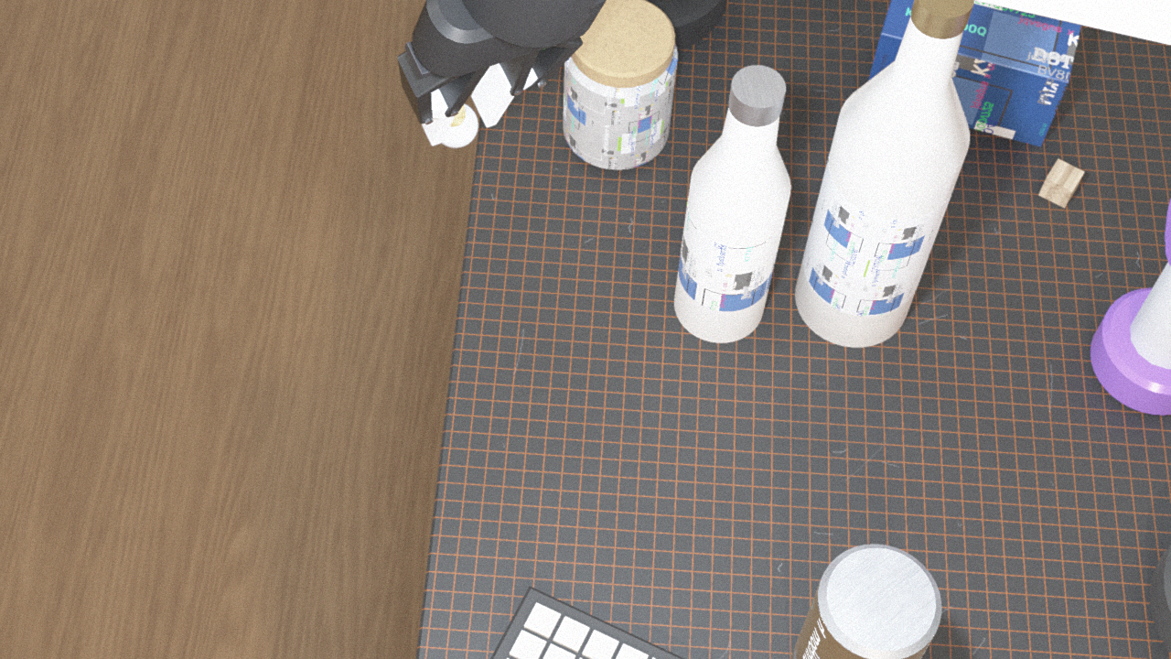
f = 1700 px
The cube at (1061,183) lies at roughly 117.1cm from the camera.
The 3D distance between the cube at (1061,183) and the bottle at (886,185) comes to 25.7cm.
The actual distance between the spot at (871,319) and the jar at (621,86) is close to 22.1cm.
Of the spot at (871,319) and the spot at (152,123), nearest the camera position is the spot at (871,319).
The depth of the jar at (621,86) is 110.9cm.
The spot at (736,273) appears at a camera distance of 104.8cm.
The estimated depth of the spot at (495,634) from the camera is 101.6cm.
The segment joining the spot at (699,180) and the spot at (495,634) has a length of 29.6cm.
